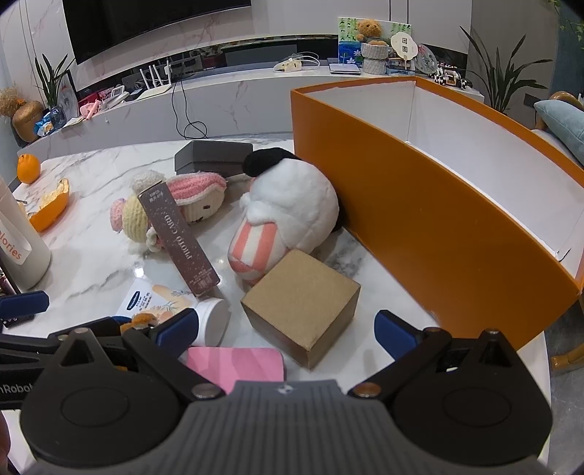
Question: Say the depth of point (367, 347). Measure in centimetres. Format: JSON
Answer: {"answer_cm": 18.6}

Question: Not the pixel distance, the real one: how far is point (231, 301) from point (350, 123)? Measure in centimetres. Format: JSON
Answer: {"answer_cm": 17.1}

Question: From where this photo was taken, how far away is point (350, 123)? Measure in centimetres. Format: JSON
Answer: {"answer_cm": 18.7}

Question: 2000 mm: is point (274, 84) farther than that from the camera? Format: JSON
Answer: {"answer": false}

